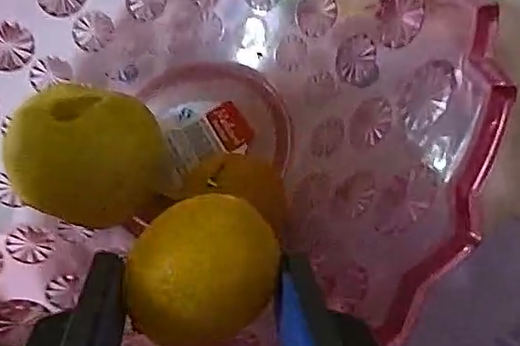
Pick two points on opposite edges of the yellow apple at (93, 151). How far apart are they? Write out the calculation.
Actual size ≈ 5.8 cm
Edges: (76, 225), (109, 90)
Apparent size = √((109 − 76)² + (225 − 90)²) = 139 px
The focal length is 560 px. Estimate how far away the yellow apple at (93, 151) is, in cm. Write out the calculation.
Depth = focal length × actual size ÷ apparent size = 560 × 5.8 ÷ 139 = 23.4 cm
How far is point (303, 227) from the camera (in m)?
0.224
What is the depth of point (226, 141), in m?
0.267
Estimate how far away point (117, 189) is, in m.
0.222
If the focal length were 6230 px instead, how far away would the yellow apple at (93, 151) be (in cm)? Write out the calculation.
Depth = focal length × actual size ÷ apparent size = 6230 × 5.8 ÷ 139 = 260.0 cm
